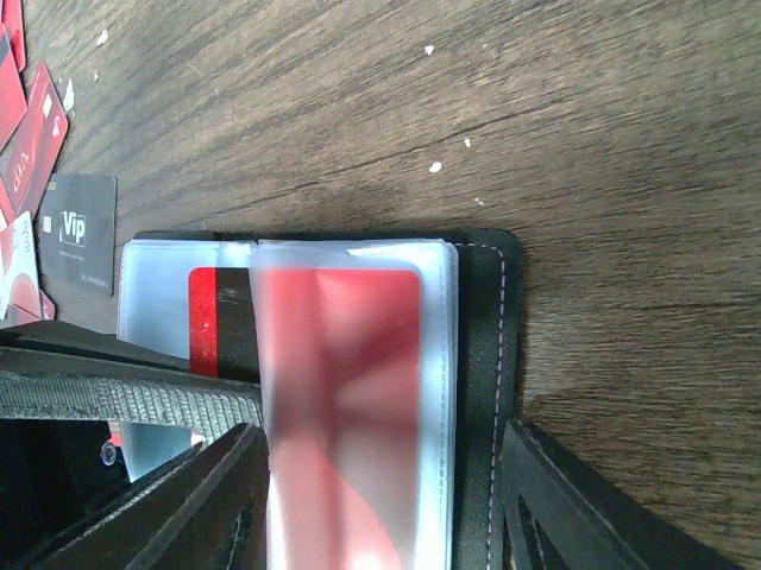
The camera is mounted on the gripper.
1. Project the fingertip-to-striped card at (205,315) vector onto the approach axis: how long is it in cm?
3
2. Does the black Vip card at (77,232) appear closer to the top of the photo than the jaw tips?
yes
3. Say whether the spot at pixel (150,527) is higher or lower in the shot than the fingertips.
lower
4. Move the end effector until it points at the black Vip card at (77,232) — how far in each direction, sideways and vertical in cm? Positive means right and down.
-15, 0
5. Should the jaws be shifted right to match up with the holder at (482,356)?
yes
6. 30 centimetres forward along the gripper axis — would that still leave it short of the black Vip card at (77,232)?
no
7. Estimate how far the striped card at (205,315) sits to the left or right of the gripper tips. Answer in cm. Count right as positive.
-4
